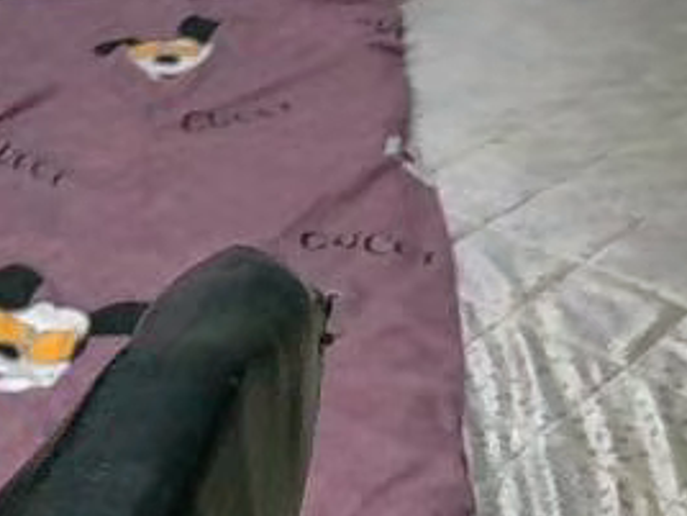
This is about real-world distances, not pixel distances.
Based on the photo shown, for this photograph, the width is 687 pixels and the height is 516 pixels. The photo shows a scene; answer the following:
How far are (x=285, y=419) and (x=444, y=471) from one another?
48.8 cm

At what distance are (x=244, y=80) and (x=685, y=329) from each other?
49.9 centimetres

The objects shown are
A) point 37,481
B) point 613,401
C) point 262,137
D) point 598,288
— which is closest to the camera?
point 37,481

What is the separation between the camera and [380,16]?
1.143 m

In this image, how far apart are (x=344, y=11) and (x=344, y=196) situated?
0.388 metres

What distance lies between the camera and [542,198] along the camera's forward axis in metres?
0.871

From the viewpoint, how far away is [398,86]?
102.2 centimetres

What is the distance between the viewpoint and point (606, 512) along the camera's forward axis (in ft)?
1.881

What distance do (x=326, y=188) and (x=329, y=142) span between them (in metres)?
0.076

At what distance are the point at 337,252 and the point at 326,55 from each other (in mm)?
351

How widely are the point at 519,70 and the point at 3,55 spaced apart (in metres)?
0.511

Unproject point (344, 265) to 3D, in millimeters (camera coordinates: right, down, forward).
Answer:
(3, 6, 750)

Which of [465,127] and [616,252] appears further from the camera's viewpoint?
[465,127]

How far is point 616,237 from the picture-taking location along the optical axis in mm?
816

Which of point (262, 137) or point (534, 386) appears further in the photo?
point (262, 137)

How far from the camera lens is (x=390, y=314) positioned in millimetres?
704

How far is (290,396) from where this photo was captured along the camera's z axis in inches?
3.62

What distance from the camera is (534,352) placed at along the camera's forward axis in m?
0.698

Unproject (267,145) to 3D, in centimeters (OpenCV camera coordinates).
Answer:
(-6.1, -9.5, 90.6)

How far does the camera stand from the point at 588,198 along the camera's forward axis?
868 mm

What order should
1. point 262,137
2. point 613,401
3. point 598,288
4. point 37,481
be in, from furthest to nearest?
1. point 262,137
2. point 598,288
3. point 613,401
4. point 37,481

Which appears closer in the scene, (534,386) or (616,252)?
(534,386)

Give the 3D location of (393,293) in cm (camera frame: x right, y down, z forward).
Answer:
(3.6, 2.5, 72.4)
